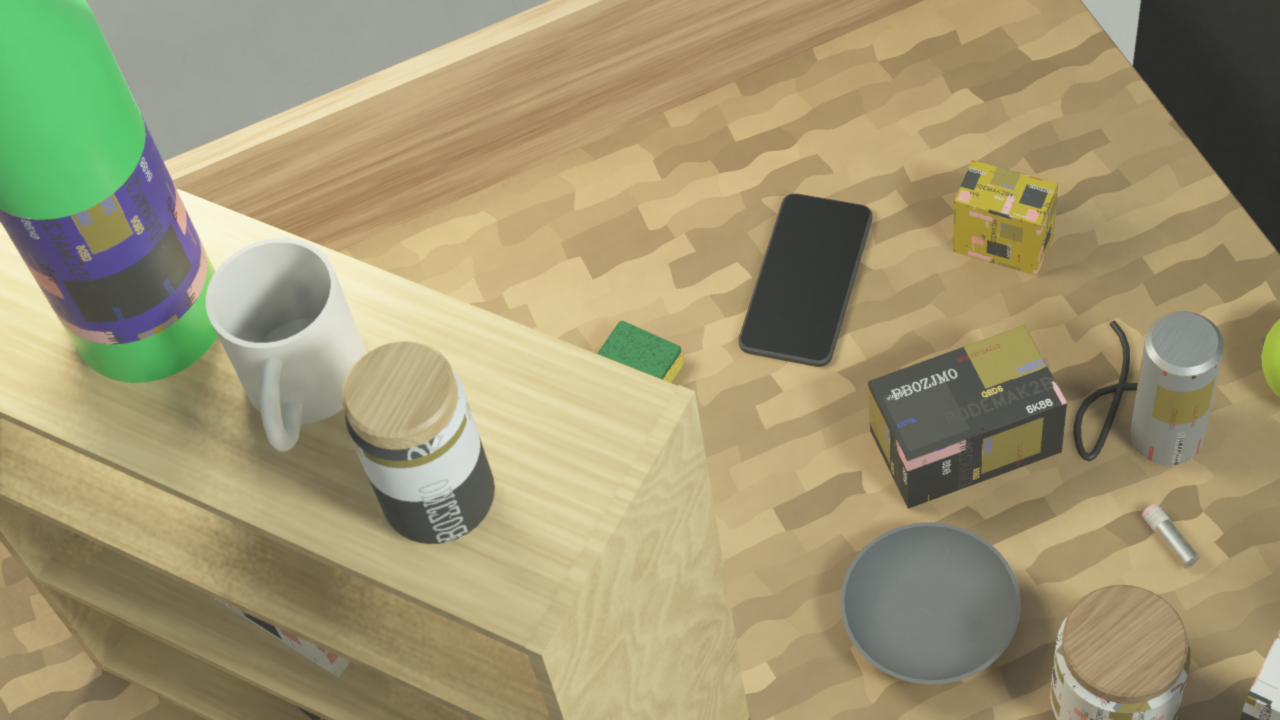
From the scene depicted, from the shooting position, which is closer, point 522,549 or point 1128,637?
point 522,549

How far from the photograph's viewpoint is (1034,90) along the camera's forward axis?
1.816 metres

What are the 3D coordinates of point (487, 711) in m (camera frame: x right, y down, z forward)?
(-0.086, 0.199, 1.250)

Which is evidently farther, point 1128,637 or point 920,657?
point 920,657

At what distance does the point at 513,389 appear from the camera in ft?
3.912

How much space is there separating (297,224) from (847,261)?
43.8 cm

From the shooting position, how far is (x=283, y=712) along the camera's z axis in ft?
5.181

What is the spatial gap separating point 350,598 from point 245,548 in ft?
0.250

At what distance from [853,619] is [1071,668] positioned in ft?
0.584

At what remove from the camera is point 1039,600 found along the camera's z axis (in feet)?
5.161

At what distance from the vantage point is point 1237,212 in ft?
5.679

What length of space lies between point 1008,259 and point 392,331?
654 mm

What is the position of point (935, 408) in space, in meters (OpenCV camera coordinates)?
(0.212, 0.035, 1.582)

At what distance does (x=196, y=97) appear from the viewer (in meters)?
2.956

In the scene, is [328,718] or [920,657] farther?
[920,657]

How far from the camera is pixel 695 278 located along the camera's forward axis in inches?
69.01

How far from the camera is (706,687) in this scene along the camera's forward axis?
1417 mm
